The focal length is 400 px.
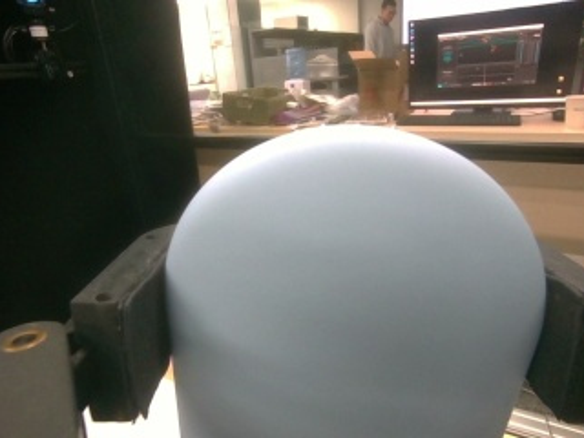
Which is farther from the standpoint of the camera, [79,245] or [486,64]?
[486,64]

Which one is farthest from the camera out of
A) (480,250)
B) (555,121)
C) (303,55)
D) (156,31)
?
(303,55)

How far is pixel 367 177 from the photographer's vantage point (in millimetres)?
70

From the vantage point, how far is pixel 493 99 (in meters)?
1.612

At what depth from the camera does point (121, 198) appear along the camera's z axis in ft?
4.601

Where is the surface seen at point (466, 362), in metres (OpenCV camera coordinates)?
(0.031, 0.025, 0.070)

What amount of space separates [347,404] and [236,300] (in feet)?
0.089

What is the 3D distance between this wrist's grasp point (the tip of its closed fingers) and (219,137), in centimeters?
117.4

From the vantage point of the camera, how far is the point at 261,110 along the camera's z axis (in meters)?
1.734

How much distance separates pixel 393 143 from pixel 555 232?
1.697 meters

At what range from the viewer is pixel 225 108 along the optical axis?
184.5 cm

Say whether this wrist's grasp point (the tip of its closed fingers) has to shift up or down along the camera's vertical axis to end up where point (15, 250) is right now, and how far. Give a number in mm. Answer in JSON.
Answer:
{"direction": "down", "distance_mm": 89}

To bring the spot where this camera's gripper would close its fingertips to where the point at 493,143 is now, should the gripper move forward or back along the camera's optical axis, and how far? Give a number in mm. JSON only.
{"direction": "forward", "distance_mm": 809}

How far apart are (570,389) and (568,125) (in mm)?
1534

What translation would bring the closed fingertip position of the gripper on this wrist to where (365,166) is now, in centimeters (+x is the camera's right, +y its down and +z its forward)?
(0.3, -1.6, -4.1)

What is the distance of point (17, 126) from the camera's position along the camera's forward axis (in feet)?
3.789

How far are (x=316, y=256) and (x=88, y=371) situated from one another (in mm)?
44

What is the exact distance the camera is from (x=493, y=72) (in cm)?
157.1

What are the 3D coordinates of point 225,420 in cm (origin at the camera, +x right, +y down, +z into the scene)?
(-1.3, 4.0, 7.8)

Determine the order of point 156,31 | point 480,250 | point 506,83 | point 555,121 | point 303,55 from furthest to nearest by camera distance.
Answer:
point 303,55 → point 506,83 → point 555,121 → point 156,31 → point 480,250

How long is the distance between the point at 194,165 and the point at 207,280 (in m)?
1.304

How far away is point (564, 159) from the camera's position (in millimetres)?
865

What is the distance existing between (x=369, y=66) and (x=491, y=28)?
48.0cm

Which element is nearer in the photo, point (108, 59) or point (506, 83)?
point (108, 59)

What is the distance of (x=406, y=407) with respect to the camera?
0.231 feet

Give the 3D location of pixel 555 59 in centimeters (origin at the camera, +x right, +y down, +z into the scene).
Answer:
(98.8, -59.8, 146.0)

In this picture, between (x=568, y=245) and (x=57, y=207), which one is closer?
(x=57, y=207)
